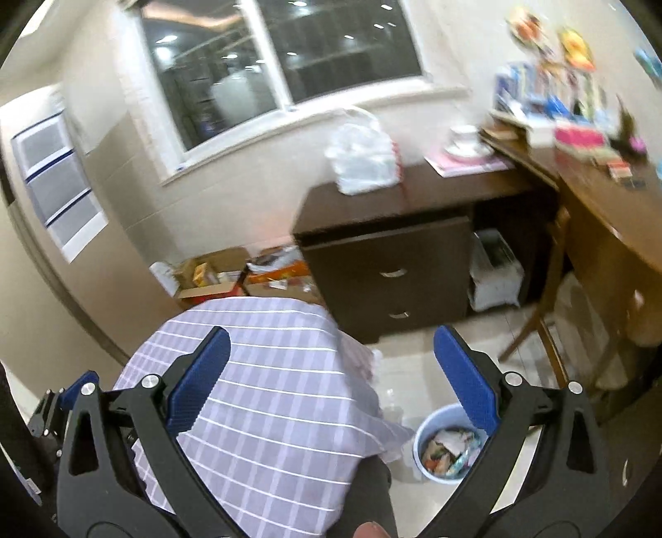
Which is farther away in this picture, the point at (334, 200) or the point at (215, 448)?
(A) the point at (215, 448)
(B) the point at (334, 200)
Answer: (B)
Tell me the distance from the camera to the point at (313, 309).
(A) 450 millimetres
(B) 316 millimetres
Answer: (A)
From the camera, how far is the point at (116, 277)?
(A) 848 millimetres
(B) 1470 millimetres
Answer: (A)
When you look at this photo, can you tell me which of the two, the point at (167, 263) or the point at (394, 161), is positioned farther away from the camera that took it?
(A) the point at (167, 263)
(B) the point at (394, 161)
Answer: (A)
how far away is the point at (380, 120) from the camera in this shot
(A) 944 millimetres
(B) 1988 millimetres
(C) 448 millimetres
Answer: (A)
